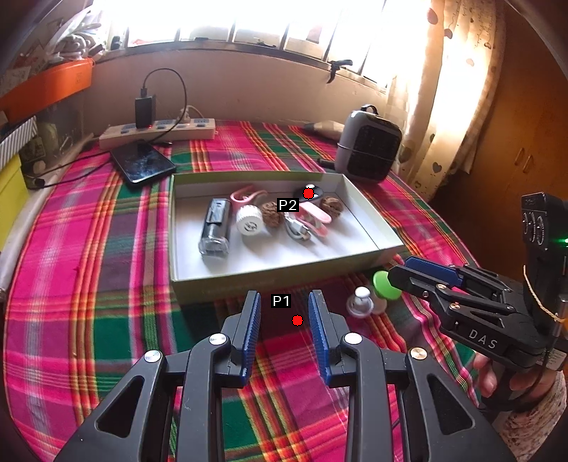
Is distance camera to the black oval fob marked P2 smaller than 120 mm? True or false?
false
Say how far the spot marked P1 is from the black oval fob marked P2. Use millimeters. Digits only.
167
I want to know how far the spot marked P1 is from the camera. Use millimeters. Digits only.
176
